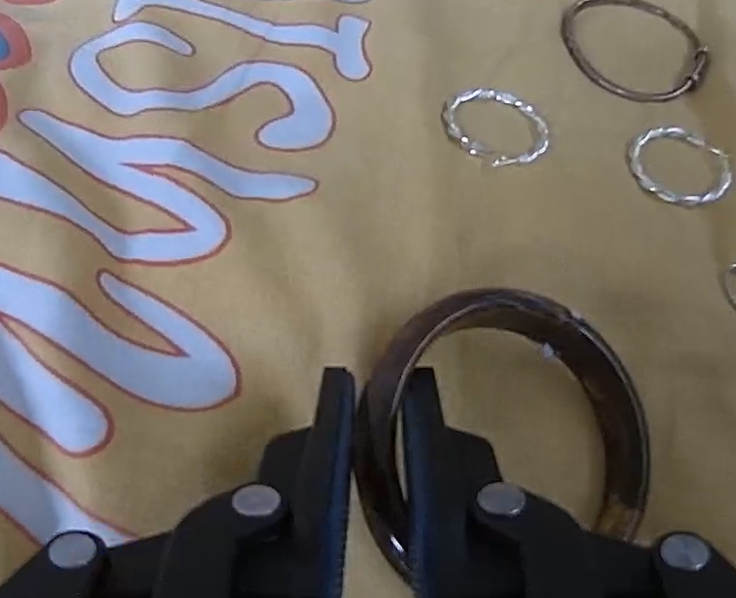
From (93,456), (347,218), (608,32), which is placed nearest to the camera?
(93,456)

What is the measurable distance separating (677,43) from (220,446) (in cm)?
24.9

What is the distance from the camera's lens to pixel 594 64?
22.0 cm

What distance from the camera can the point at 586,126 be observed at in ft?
0.66

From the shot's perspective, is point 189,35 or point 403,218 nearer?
point 403,218

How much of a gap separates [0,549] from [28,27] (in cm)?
21.9

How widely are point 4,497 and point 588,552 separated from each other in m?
0.13

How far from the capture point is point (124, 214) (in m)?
0.17

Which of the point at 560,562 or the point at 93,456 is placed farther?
the point at 93,456

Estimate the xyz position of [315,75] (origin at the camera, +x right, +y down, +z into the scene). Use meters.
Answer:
(-0.019, -0.081, 0.207)

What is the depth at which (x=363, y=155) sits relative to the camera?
0.614ft

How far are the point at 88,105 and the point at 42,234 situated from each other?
6.0 centimetres

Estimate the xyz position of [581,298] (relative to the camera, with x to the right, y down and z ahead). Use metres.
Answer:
(0.061, 0.001, 0.164)

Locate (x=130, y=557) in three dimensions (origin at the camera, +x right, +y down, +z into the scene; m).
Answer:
(-0.033, 0.037, 0.075)

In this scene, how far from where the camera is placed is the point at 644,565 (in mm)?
71

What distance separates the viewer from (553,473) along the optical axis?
0.451 feet

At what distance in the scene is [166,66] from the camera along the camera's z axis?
20.3 centimetres

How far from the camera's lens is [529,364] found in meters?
0.15

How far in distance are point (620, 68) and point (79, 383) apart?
0.744 feet

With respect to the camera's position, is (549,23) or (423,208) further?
(549,23)

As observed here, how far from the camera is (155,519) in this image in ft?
0.41

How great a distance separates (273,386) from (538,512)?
0.08 metres

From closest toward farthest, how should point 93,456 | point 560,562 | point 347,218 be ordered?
1. point 560,562
2. point 93,456
3. point 347,218
